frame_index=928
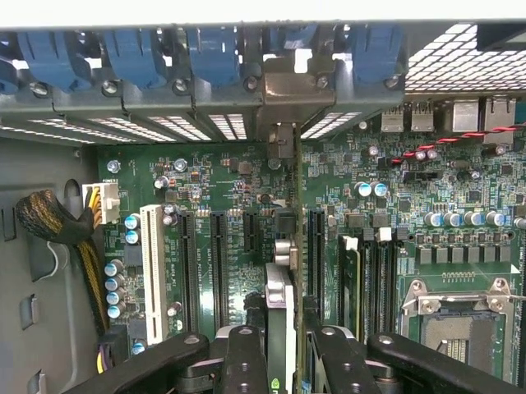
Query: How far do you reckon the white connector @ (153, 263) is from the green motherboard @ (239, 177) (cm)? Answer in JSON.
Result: {"value_cm": 7.5}
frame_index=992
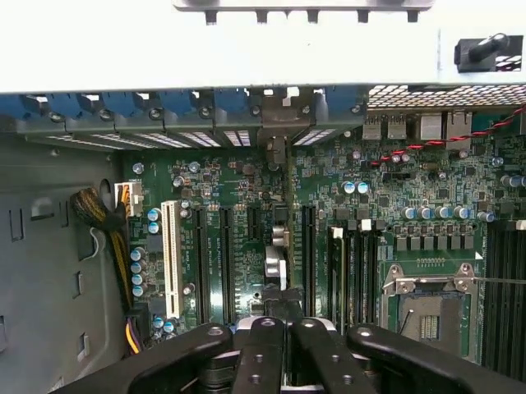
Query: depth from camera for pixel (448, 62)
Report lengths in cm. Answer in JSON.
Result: {"value_cm": 9.1}
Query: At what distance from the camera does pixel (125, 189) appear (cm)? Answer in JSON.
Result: {"value_cm": 21.6}
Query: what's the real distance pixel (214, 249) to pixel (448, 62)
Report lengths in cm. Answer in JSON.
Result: {"value_cm": 19.4}
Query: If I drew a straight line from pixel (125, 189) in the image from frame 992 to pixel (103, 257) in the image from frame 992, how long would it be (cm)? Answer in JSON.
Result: {"value_cm": 4.9}
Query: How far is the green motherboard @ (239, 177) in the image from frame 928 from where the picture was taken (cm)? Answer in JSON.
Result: {"value_cm": 20.4}
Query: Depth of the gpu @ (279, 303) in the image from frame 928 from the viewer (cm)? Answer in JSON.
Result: {"value_cm": 12.8}
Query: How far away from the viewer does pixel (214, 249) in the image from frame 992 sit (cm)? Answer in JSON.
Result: {"value_cm": 24.6}
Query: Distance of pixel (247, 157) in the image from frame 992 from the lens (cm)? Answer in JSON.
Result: {"value_cm": 24.1}
